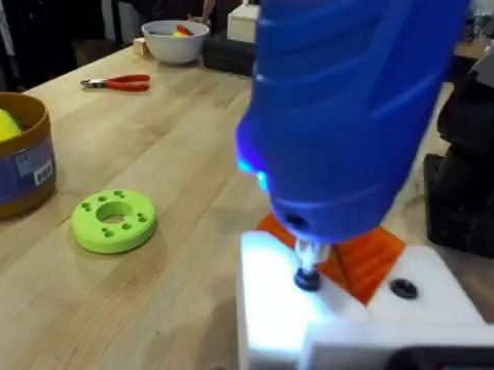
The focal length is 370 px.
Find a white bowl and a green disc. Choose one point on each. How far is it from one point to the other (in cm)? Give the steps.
White bowl: at (177, 50), depth: about 81.3 cm
Green disc: at (113, 217), depth: about 41.9 cm
Gap across the image: about 33.2 cm
Depth gap = 81.3 - 41.9 = 39.4 cm
Distance = sqrt(gap across the image^2 + depth gap^2) = sqrt(33.2^2 + 39.4^2) = 51.5 cm
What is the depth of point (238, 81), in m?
0.794
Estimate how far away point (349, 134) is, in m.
0.103
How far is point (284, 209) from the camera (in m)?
0.114
